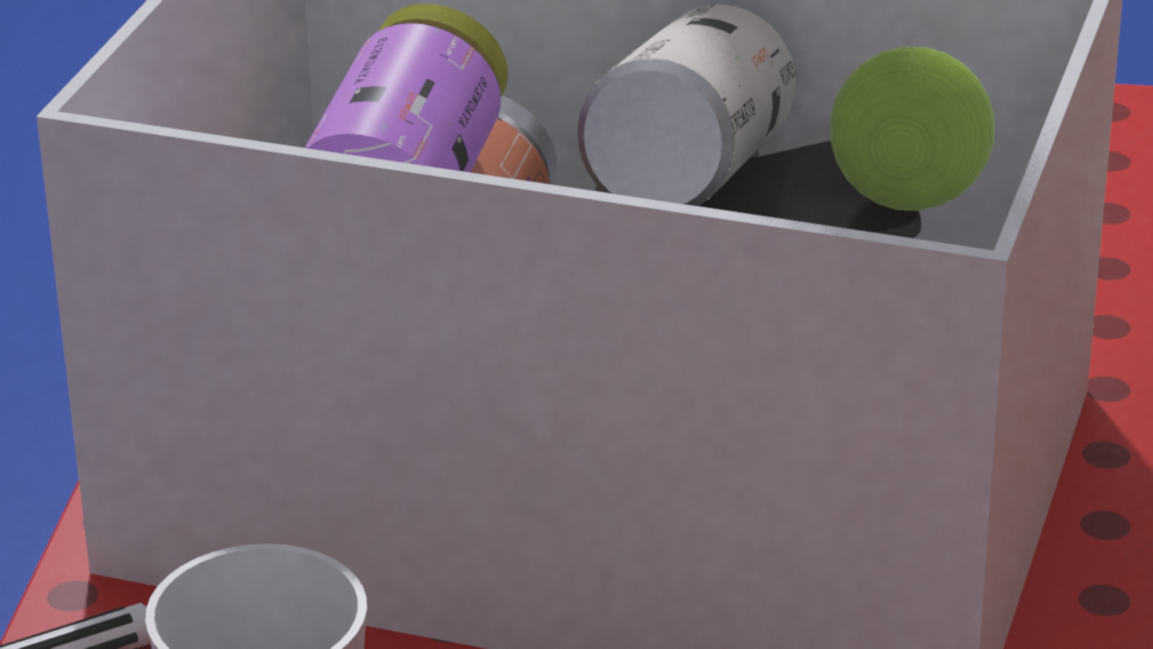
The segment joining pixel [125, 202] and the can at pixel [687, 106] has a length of 0.23 meters.
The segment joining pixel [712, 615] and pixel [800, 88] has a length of 0.27 meters.
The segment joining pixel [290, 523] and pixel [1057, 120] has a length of 0.35 meters.
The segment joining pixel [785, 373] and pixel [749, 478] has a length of 0.05 meters.
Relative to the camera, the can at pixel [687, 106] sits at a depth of 1.28 meters.
